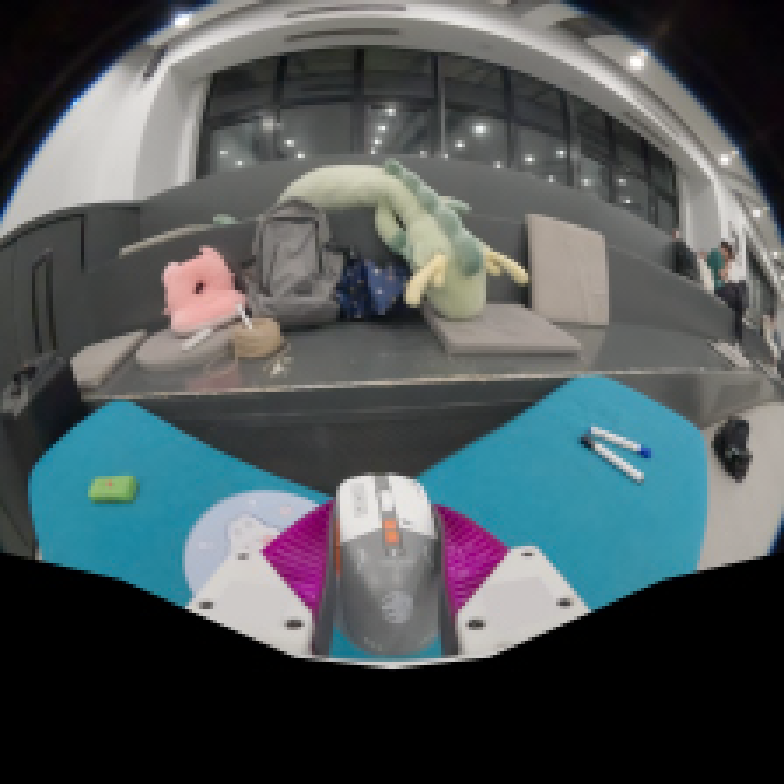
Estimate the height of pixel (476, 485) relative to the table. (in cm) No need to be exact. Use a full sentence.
Measured up from the table, pixel (476, 485) is at 0 centimeters.

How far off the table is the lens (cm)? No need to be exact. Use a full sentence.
The lens's height over the table is 30 centimeters.

